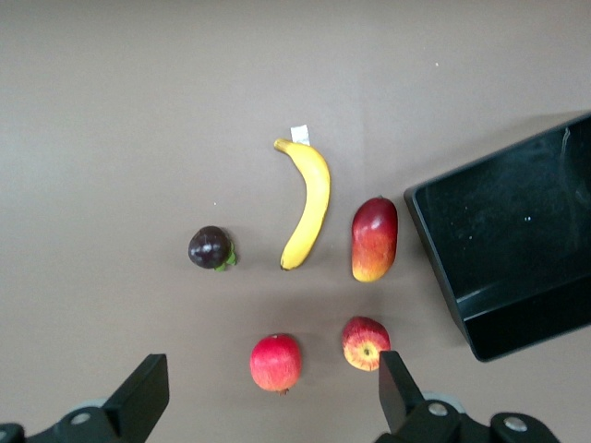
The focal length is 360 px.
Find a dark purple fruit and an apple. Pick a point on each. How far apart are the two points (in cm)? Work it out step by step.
Dark purple fruit: at (210, 245), depth: about 49.8 cm
Apple: at (366, 337), depth: about 49.6 cm
Offset across the image: about 25.2 cm
Depth offset = 49.8 - 49.6 = 0.2 cm
Distance = sqrt(offset across the image^2 + depth offset^2) = sqrt(25.2^2 + 0.2^2) = 25.2 cm
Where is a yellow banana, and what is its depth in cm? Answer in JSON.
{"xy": [308, 161], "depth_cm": 49.5}
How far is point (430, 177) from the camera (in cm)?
51.6
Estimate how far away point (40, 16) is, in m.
0.523
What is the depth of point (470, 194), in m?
0.514
